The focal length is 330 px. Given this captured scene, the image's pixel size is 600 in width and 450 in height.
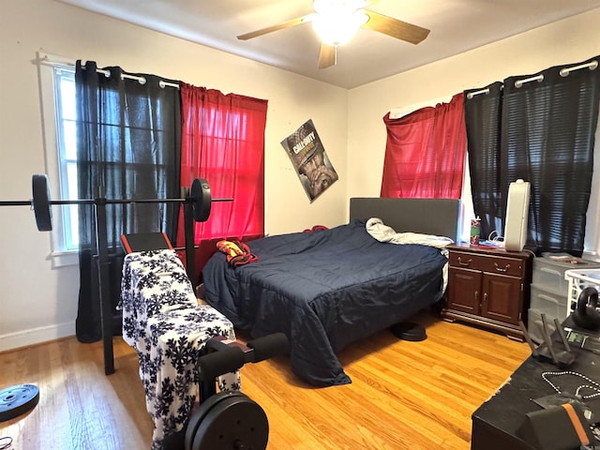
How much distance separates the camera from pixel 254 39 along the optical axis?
3.19 metres

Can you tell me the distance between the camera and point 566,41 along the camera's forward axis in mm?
2812

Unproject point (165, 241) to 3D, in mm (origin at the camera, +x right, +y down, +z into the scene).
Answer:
(-925, 113, 2270)

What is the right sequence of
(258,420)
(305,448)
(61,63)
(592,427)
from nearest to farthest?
(592,427)
(258,420)
(305,448)
(61,63)

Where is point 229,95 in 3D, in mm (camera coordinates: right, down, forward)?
(-747, -1369, 3480)

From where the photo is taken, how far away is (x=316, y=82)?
4.36 metres

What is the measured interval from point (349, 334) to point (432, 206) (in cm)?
201

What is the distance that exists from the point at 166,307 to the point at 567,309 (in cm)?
266

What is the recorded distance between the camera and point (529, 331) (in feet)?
8.79

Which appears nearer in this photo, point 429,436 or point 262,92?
point 429,436

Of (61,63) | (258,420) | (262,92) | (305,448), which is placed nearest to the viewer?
(258,420)

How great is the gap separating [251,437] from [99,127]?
8.66 ft

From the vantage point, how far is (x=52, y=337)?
272cm

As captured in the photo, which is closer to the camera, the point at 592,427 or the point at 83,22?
the point at 592,427

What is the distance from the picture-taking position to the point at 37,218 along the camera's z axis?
1734 mm

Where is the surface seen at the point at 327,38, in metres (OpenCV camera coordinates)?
(0.18, -1.21, 2.15)

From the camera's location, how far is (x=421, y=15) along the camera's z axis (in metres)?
2.74

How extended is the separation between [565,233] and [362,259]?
170 cm

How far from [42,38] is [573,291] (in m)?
4.29

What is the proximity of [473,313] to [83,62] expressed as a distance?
3.98 m

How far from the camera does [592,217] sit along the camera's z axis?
2758mm

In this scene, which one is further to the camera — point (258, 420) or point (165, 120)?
point (165, 120)

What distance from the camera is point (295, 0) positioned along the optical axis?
99.1 inches
